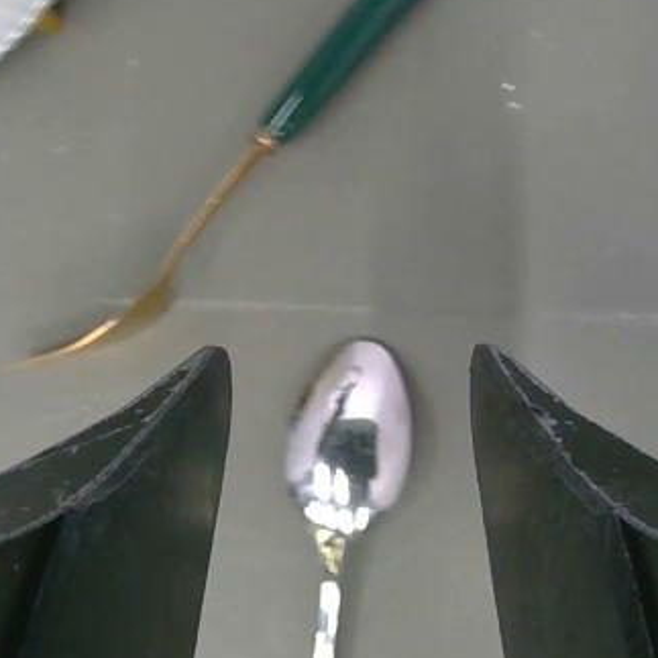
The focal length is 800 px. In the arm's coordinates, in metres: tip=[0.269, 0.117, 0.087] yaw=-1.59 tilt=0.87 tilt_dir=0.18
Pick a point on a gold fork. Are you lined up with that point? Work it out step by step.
Gold fork: pixel (329, 64)
Spot straight below the gripper: (413, 319)
Gap right in the picture ~ -0.020 m
Gap up in the picture ~ 0.069 m
Picture right, in the arm's axes = (cos(yaw), sin(yaw)) = (cos(-1.59), sin(-1.59)) = (-0.019, -1.000)
Picture up, in the arm's axes = (-sin(yaw), cos(yaw)) = (1.000, -0.019)
Move = gap right * picture right + gap up * picture up = -0.020 * (-0.019, -1.000) + 0.069 * (1.000, -0.019) = (0.069, 0.019) m
Goal = tip + move = (0.269, 0.117) + (0.069, 0.019) = (0.338, 0.136) m
Length of the move = sqrt(0.069**2 + 0.019**2) = 0.072 m
Lined up (within 0.02 m)? 0.072 >= 0.02, so no
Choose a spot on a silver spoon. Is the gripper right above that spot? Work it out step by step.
Silver spoon: pixel (345, 441)
Spot straight below the gripper: (413, 319)
Gap right in the picture ~ -0.018 m
Gap up in the picture ~ -0.034 m
Picture right, in the arm's axes = (cos(yaw), sin(yaw)) = (cos(-1.59), sin(-1.59)) = (-0.019, -1.000)
Picture up, in the arm's axes = (-sin(yaw), cos(yaw)) = (1.000, -0.019)
Move = gap right * picture right + gap up * picture up = -0.018 * (-0.019, -1.000) + (-0.034) * (1.000, -0.019) = (-0.034, 0.019) m
Goal = tip + move = (0.269, 0.117) + (-0.034, 0.019) = (0.235, 0.136) m
Length of the move = sqrt((-0.034)**2 + 0.019**2) = 0.039 m
Lined up (within 0.02 m)? 0.039 >= 0.02, so no
